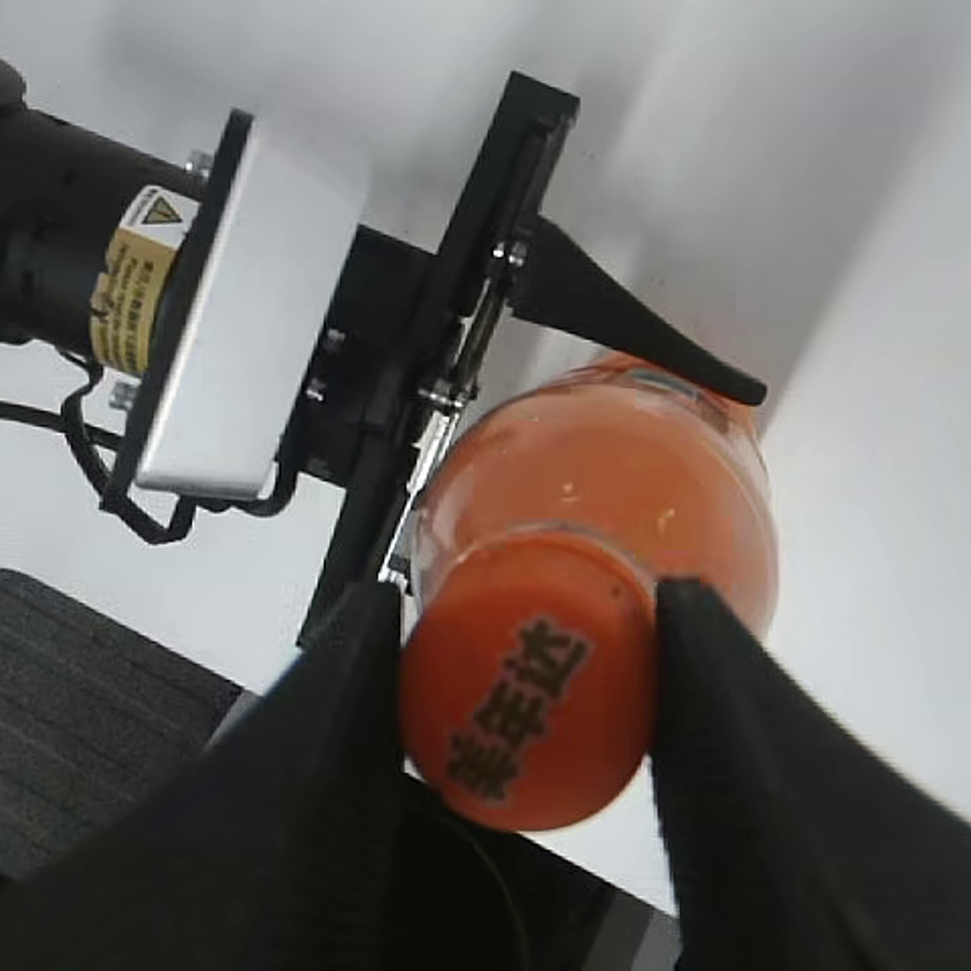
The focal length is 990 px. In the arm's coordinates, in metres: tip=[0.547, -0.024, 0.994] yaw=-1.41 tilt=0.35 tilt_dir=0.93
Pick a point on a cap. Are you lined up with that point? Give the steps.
Cap: at (520, 707)
Going straight down, the gripper lands at: (532, 659)
Offset right in the image ≈ 0.002 m
Offset up in the image ≈ 0.002 m
Image right, in the arm's axes = (cos(yaw), sin(yaw)) = (cos(-1.41), sin(-1.41)) = (0.160, -0.987)
Image up, in the arm's axes = (-sin(yaw), cos(yaw)) = (0.987, 0.160)
Move = offset right × image right + offset up × image up = 0.002 × (0.160, -0.987) + 0.002 × (0.987, 0.160) = (0.002, -0.002) m
Target = tip + move = (0.547, -0.024) + (0.002, -0.002) = (0.549, -0.026) m
Length of the move = √(0.002² + (-0.002)²) = 0.003 m
Lined up (within 0.02 m)? 0.003 < 0.02, so yes
